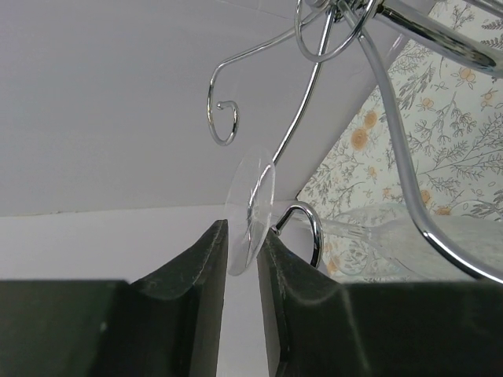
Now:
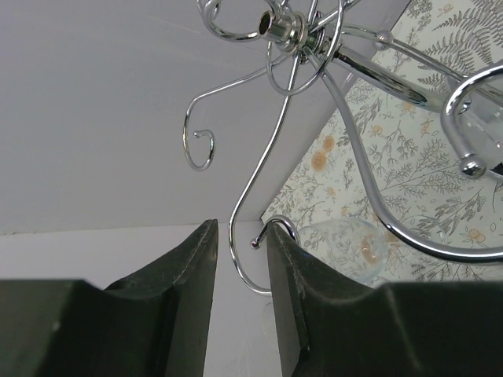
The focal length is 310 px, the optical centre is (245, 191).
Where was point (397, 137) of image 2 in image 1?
[451, 111]
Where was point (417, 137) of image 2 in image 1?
[476, 110]
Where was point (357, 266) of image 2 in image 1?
[399, 252]
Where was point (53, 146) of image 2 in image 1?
[88, 129]
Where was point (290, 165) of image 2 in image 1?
[328, 143]
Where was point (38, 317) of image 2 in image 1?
on the gripper
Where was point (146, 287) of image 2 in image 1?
on the gripper
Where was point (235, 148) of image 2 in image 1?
[269, 126]
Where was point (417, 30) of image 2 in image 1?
out of view
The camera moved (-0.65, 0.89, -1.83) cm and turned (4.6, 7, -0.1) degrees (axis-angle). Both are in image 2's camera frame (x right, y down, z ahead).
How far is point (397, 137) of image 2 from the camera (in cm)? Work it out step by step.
Same point in image 1: (451, 111)
Lens distortion: small
Without the rotation = (451, 111) rotated by (-4.6, -7, 0.1) degrees = (398, 142)
Shift in y = 142 - 137 = 5 px, too small to triangulate
Depth ≈ 45.1 cm
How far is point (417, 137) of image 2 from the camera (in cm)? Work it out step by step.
Same point in image 1: (476, 110)
Lens distortion: small
Without the rotation = (476, 110) rotated by (-4.6, -7, 0.1) degrees = (419, 142)
Shift in y = 142 - 137 = 5 px, too small to triangulate
Depth ≈ 42.4 cm
